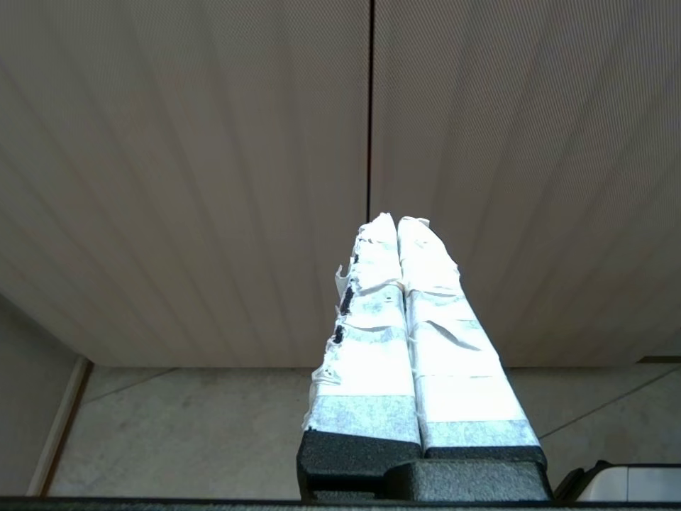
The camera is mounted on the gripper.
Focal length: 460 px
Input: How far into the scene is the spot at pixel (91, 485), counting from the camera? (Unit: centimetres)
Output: 70.4 cm.
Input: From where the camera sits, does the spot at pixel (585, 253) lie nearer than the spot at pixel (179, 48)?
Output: No.
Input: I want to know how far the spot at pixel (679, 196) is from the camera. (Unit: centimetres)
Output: 38.3 cm.
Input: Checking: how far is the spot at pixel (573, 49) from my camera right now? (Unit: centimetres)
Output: 27.7 cm.
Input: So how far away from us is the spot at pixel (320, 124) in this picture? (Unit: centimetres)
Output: 33.1 cm.
